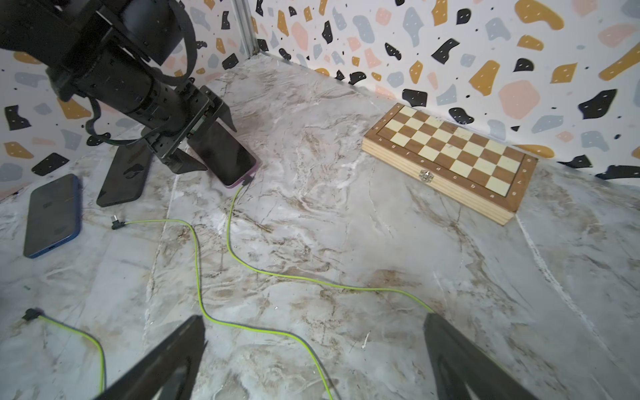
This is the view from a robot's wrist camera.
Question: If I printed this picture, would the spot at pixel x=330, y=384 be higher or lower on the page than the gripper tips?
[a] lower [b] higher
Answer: [a] lower

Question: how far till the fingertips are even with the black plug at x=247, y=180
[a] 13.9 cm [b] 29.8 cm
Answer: [b] 29.8 cm

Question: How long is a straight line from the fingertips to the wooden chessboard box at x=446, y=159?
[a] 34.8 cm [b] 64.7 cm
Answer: [a] 34.8 cm

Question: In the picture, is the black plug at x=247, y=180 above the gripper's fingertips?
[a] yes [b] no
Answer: [a] yes

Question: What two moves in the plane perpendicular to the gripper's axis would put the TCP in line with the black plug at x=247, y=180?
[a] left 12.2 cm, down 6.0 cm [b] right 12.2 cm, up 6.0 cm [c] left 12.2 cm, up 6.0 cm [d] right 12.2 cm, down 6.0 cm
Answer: [a] left 12.2 cm, down 6.0 cm

